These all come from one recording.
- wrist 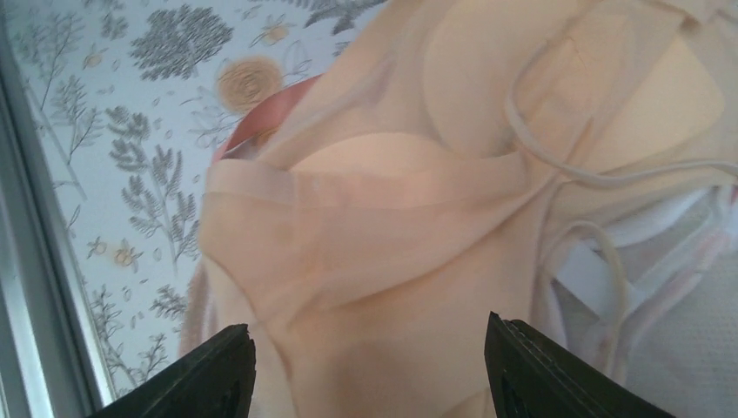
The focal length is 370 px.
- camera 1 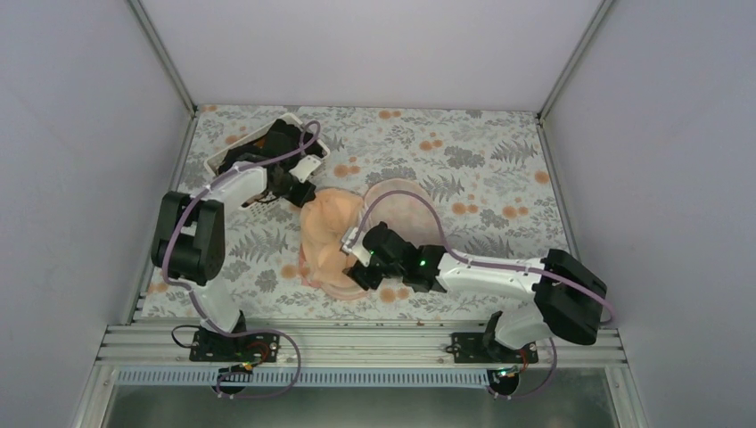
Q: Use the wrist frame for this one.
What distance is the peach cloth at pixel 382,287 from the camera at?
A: 6.4 inches
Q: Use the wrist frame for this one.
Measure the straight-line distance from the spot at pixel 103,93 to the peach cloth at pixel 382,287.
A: 8.1 inches
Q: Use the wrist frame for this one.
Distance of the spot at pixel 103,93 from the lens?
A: 8.8 inches
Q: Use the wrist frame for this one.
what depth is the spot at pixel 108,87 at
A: 8.8 inches
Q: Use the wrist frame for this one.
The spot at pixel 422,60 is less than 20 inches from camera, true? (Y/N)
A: Y
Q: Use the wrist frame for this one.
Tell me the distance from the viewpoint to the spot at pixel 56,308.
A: 7.2 inches
